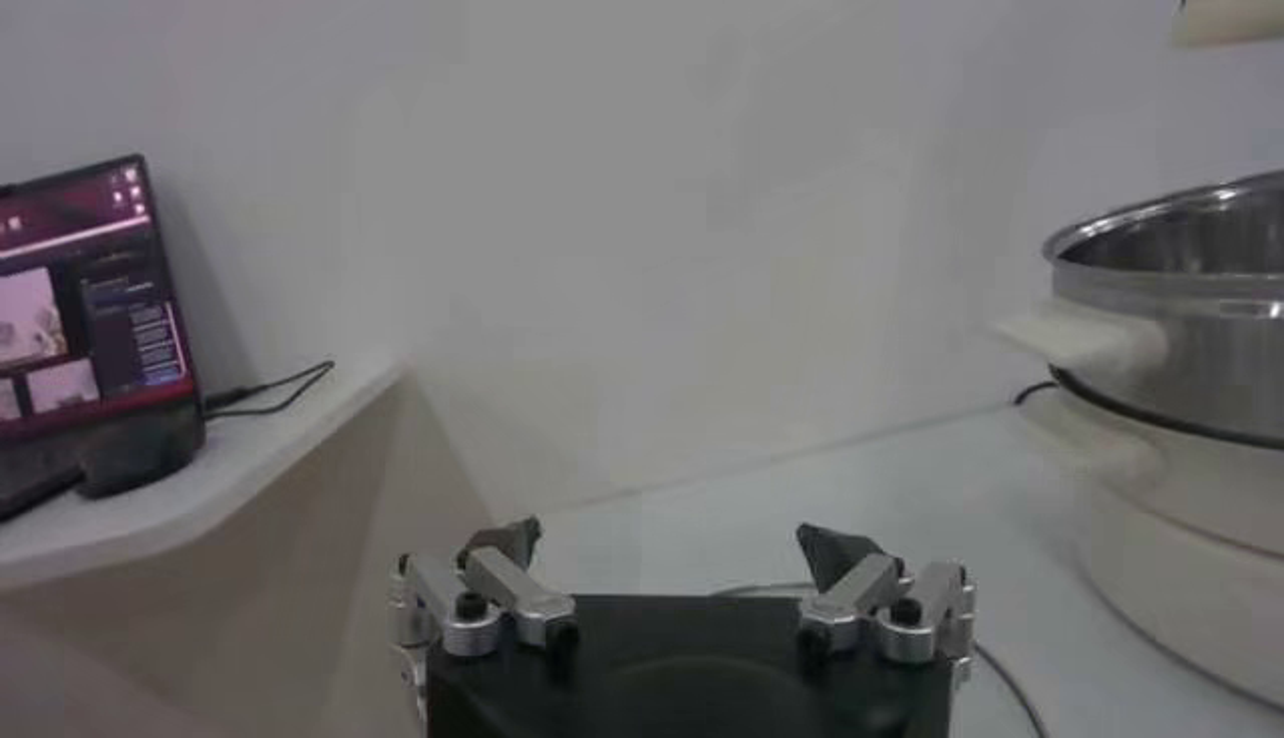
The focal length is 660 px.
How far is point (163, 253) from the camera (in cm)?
62.7
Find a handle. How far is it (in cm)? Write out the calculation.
Pixel: (1086, 339)
Opposite edges: (1001, 321), (1163, 357)
Span in the image = sqrt((1163 - 1001)**2 + (357 - 321)**2) = 166 px
Actual span ~ 8.2 cm
Distance = focal length * actual span / span in the image = 660 * 8.2 / 166 = 32.6 cm
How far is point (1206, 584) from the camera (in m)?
0.33
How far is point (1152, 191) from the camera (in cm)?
62.1
